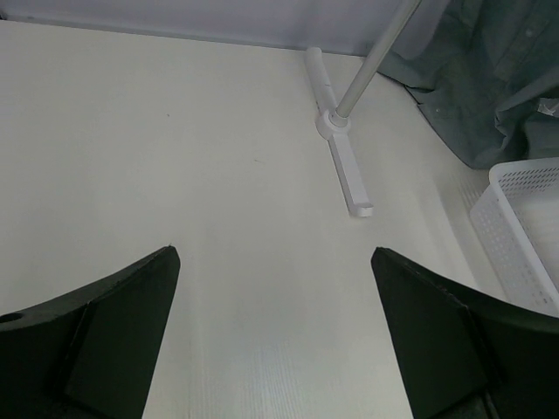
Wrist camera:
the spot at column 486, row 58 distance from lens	71.3 centimetres
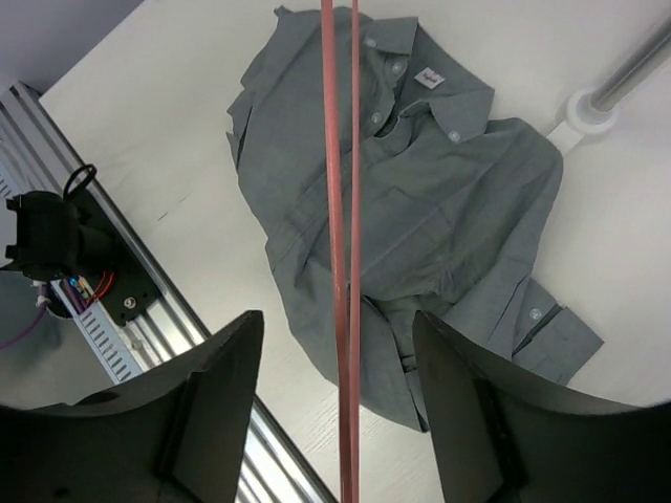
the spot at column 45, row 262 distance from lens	40.8 centimetres
